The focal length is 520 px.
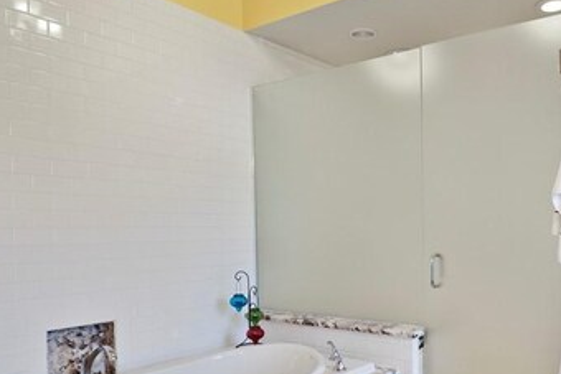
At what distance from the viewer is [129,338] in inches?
103

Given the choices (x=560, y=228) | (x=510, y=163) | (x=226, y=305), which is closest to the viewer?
(x=560, y=228)

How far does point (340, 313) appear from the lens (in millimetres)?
2787

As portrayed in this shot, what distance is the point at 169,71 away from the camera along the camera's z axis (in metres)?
2.88

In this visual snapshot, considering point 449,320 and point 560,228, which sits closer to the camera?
point 560,228

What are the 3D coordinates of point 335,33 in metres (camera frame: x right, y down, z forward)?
(0.35, -0.92, 3.20)

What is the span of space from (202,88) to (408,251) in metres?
1.45

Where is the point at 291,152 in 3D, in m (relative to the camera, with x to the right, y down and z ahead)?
(0.08, -0.19, 3.04)

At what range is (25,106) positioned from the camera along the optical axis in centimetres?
238

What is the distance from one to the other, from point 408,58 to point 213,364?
182 cm

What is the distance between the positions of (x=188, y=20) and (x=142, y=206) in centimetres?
104

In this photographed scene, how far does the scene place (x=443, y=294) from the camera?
2.34 meters

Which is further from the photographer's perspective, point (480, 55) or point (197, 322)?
point (197, 322)

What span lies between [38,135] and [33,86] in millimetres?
202

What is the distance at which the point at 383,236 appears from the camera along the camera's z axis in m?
2.60

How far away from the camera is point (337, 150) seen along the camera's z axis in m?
2.82

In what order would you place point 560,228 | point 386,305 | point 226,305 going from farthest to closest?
point 226,305
point 386,305
point 560,228

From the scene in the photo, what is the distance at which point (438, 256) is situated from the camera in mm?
2360

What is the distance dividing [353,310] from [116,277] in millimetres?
1175

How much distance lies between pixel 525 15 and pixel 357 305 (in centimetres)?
185

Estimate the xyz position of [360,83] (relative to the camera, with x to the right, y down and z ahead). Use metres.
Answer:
(0.43, -0.54, 2.73)

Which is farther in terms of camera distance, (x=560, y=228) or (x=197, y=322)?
(x=197, y=322)

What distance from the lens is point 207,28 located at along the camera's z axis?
3067 mm
